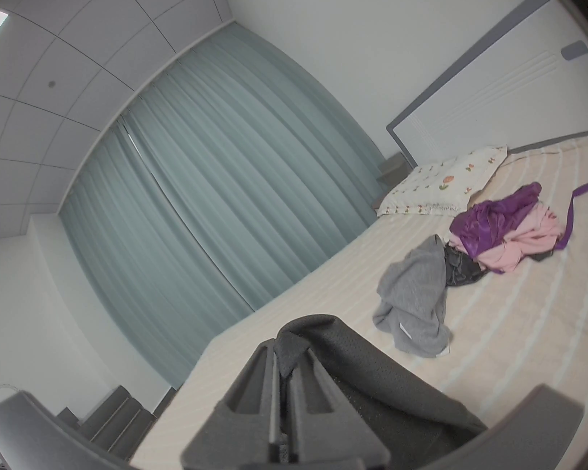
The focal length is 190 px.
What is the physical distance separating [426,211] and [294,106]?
1334mm

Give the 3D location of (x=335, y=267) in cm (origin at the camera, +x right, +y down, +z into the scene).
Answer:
(22.3, 17.1, 99.2)

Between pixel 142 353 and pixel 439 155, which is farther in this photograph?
pixel 142 353

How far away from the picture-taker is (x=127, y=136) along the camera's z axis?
4.515ft

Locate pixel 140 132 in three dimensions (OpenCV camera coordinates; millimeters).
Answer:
(-1513, -1065, 1383)

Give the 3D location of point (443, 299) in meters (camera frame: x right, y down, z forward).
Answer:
(0.334, 0.137, 0.339)

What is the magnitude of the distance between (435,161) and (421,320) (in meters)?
1.112

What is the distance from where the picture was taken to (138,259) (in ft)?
4.825

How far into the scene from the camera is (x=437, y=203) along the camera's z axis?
647 millimetres

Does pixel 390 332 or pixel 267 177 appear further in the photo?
pixel 267 177

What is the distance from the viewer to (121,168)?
139.7 centimetres

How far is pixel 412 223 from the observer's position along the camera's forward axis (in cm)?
77.5

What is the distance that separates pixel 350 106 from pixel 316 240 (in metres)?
1.151

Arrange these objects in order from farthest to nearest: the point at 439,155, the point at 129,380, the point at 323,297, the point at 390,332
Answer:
the point at 129,380, the point at 439,155, the point at 323,297, the point at 390,332

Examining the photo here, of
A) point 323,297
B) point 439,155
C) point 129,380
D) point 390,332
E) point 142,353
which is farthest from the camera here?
point 142,353

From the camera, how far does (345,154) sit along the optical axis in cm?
148.8

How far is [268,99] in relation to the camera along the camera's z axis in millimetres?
1418

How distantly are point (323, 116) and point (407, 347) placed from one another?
5.527 feet

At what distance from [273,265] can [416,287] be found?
4.146 feet

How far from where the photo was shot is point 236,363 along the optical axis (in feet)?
2.248

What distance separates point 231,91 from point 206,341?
238.7cm

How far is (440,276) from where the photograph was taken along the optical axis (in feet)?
1.171

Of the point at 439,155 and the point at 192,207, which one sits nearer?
the point at 439,155
